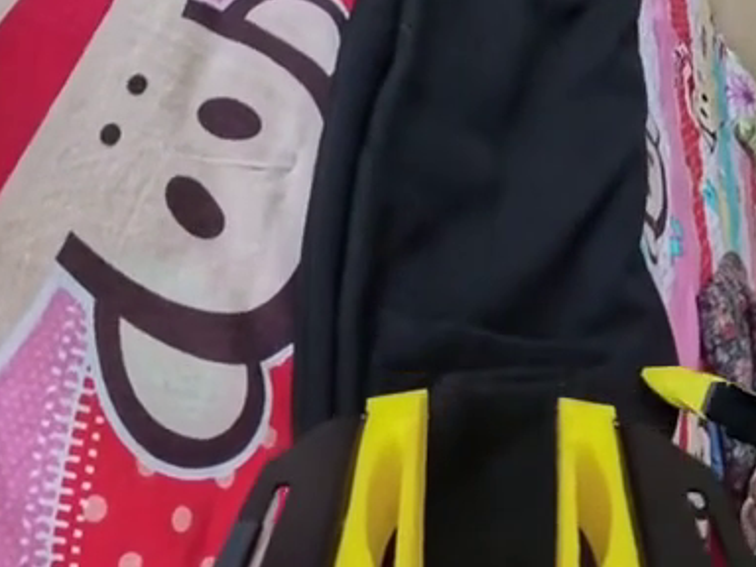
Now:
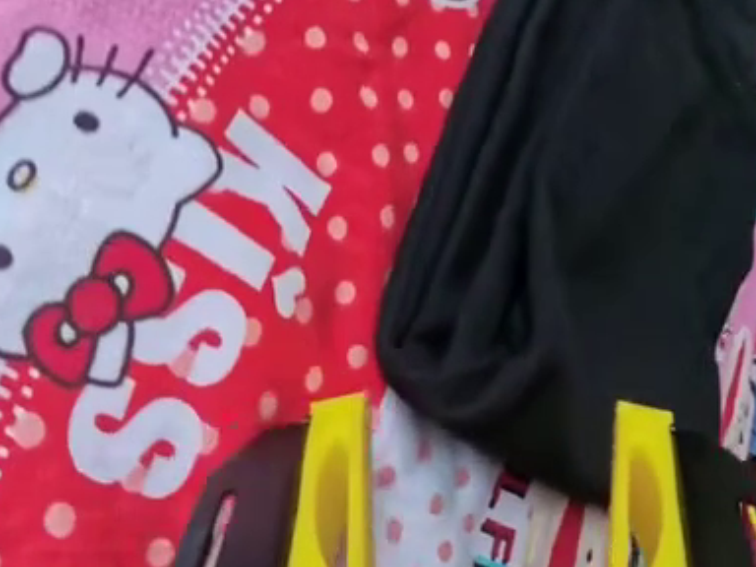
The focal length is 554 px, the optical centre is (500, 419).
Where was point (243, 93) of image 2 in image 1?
out of view
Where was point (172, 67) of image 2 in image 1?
out of view
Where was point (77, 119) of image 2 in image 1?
out of view
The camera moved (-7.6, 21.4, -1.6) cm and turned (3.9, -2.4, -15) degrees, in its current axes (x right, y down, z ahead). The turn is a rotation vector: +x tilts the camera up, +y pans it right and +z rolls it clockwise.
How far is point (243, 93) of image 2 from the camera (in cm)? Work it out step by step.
Same point in image 1: out of view, so can't triangulate
Estimated depth: about 16.6 cm
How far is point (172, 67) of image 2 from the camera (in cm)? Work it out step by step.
Same point in image 1: out of view, so can't triangulate
Estimated depth: about 14.4 cm
